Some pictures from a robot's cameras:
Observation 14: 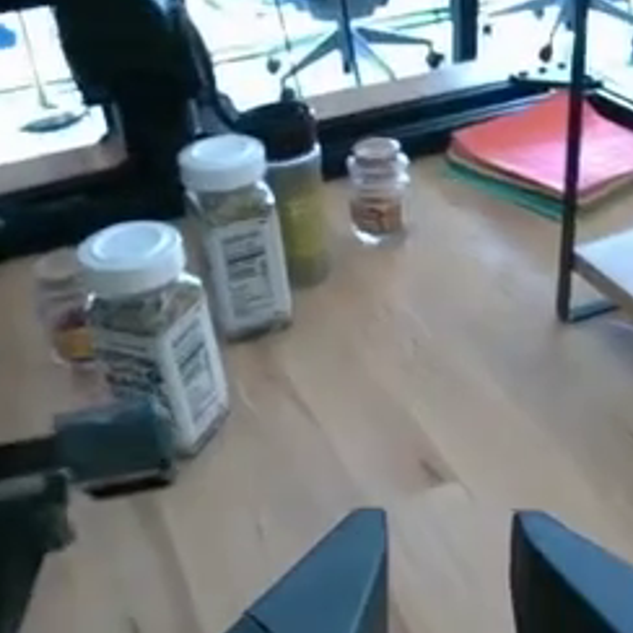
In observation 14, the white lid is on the left.
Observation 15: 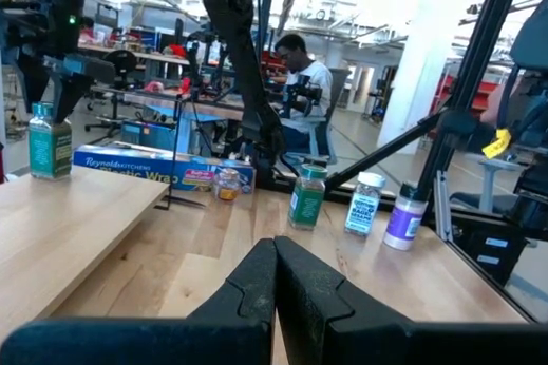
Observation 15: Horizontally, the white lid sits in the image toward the right.
